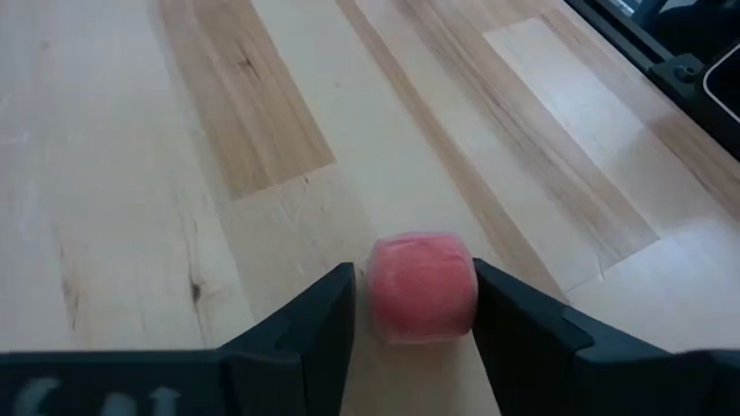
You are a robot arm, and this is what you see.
Query: The point at 502,244 vs the point at 535,344: how much deeper into the scene is the first in mm? A rough figure will do.
Result: 58 mm
Query: Depth estimate for the point at 392,99, please. (in mm) A rough figure will do.
Result: 153 mm
Query: I need to know which is nearer the camera, the point at 310,228 or the point at 636,113.
Result: the point at 310,228
Query: How far is the point at 359,26 from where the picture was taken in mm? A rough figure will do.
Result: 174 mm
Query: Checking: how far is the point at 78,306 from the point at 310,228 in mm? A rough figure will do.
Result: 70 mm
Query: Estimate the camera's range to the point at 78,306. (in mm) A rough figure will do.
Result: 107 mm
